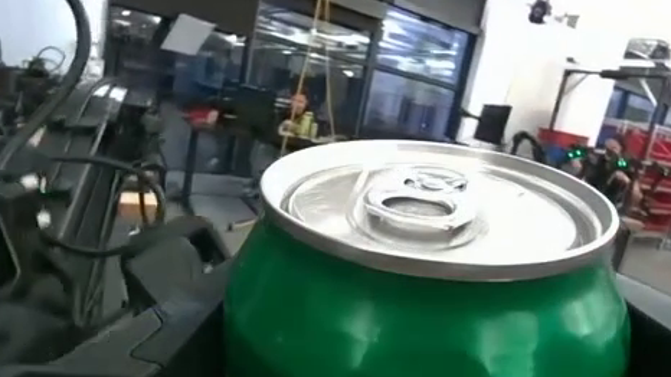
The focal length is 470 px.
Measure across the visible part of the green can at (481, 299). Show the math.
Physical span: about 5.9 cm
Edges: (228, 299), (621, 299)
Span in the image = 621 - 228 = 393 px
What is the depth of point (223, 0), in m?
4.006
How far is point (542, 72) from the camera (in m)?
4.381
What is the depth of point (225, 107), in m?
3.663
